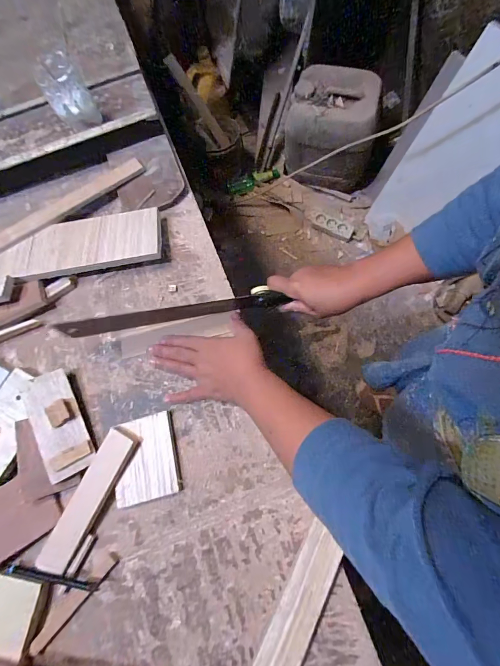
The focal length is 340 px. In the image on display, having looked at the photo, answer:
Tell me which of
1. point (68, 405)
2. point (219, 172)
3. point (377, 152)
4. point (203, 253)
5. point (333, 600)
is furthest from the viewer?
point (219, 172)

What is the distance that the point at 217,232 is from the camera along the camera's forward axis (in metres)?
1.272

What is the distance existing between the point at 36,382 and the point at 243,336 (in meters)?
0.275

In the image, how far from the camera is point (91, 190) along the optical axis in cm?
53.6

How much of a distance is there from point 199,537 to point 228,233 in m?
1.051

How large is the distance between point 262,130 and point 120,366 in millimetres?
1198

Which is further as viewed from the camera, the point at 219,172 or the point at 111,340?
the point at 219,172

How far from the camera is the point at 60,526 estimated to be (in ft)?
1.430

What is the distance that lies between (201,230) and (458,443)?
1.421ft

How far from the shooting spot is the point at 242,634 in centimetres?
41.0

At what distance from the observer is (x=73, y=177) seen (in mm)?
560

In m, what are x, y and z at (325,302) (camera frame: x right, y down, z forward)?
(0.099, -0.043, 0.441)

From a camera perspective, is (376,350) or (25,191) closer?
(25,191)

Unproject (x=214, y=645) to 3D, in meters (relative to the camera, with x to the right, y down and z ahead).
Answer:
(-0.037, 0.330, 0.409)

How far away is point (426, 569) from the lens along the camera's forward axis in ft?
0.691

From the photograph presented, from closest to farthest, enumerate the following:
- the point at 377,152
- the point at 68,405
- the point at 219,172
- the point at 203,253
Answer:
the point at 68,405 → the point at 203,253 → the point at 377,152 → the point at 219,172

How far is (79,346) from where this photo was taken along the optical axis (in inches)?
19.41

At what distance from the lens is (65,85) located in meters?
0.476

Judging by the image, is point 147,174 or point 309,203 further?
point 309,203

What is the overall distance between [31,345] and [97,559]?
0.290 metres

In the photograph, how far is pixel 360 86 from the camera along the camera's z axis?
954 mm

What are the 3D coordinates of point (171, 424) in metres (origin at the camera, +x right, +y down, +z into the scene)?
(-0.103, 0.115, 0.463)

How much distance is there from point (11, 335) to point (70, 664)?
0.396m
